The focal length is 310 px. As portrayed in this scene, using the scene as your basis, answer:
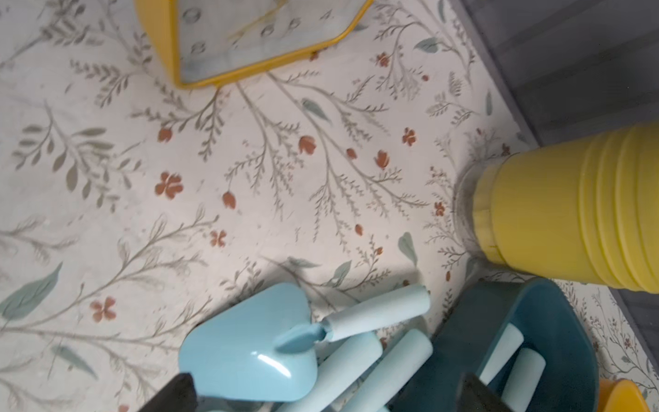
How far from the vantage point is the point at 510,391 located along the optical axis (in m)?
0.323

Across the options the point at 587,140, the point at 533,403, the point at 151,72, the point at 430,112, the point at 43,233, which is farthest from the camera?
the point at 533,403

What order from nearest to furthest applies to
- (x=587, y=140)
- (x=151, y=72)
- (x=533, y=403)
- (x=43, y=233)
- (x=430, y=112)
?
(x=43, y=233) < (x=151, y=72) < (x=587, y=140) < (x=430, y=112) < (x=533, y=403)

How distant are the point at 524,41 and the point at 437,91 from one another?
140 millimetres

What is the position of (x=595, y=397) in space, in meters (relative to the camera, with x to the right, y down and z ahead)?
(0.262, 0.176, 0.308)

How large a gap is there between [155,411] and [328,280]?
0.605ft

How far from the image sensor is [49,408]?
16.9cm

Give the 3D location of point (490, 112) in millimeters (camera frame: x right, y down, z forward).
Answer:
(182, -98, 360)

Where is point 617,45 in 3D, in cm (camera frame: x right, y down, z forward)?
(28.4, -14.8, 31.7)

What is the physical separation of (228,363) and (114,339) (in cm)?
6.9

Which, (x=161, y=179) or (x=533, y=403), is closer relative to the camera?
(x=161, y=179)

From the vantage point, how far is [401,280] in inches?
11.37

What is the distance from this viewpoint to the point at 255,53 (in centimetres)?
22.2

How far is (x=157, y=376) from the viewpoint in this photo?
0.636ft

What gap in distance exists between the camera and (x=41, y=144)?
0.175m

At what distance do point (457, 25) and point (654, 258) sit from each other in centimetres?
26.6

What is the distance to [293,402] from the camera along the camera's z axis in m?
0.210

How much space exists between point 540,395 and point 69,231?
44.9 cm

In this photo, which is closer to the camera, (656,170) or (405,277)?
(656,170)

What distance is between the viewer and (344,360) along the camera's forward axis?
231 mm

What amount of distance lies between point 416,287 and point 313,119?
0.525 ft

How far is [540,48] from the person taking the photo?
36.1 centimetres

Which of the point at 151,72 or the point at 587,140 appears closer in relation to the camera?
the point at 151,72
